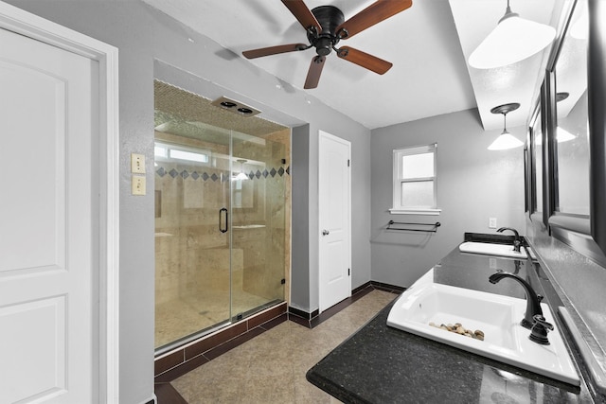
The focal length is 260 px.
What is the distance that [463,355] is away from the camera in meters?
0.75

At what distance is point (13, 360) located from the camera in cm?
121

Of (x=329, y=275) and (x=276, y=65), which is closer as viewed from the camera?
(x=276, y=65)

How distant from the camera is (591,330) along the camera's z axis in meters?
0.78

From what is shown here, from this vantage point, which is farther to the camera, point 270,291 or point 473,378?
point 270,291

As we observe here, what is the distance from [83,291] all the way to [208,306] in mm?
1559

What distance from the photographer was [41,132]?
127 cm

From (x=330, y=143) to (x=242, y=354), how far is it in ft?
7.80

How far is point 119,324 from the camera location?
1.45m

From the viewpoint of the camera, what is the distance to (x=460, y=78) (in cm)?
241

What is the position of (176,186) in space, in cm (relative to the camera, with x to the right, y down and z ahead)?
(-134, -16, 274)

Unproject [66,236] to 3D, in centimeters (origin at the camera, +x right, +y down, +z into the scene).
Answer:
(-122, 18, 134)

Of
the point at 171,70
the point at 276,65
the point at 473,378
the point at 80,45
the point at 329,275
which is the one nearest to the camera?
the point at 473,378

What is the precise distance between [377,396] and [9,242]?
166 centimetres

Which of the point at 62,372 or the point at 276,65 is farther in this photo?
the point at 276,65

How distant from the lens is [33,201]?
125 cm

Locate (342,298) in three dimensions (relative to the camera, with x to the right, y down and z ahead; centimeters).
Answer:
(50, 123, 330)

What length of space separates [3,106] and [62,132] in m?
0.22

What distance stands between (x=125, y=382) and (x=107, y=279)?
62 centimetres

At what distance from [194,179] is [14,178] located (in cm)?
165

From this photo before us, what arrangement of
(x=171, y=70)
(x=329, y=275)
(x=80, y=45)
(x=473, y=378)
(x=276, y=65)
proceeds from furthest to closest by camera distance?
1. (x=329, y=275)
2. (x=276, y=65)
3. (x=171, y=70)
4. (x=80, y=45)
5. (x=473, y=378)

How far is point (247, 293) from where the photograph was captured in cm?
309

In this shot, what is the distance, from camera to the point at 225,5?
156 centimetres
